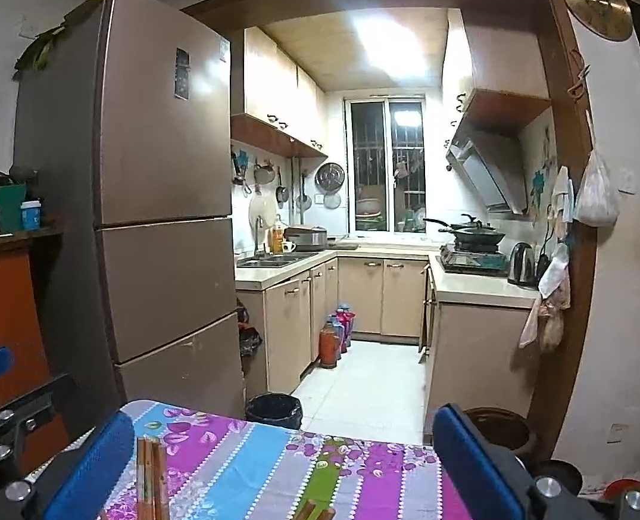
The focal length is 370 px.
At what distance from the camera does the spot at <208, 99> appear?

1092 millimeters

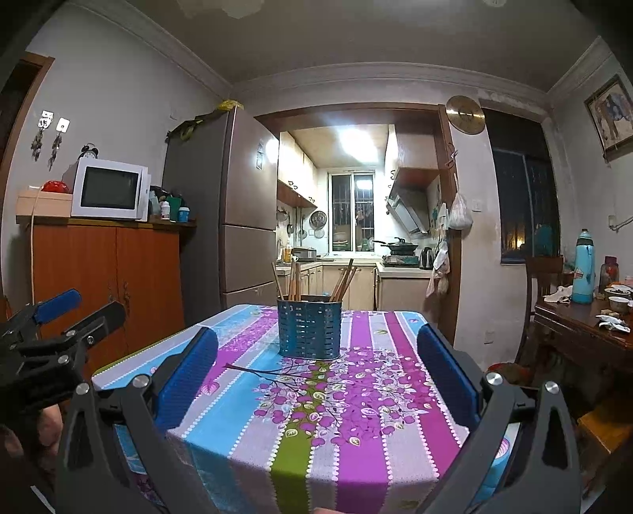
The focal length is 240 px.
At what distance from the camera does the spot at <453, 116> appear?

1427 millimeters

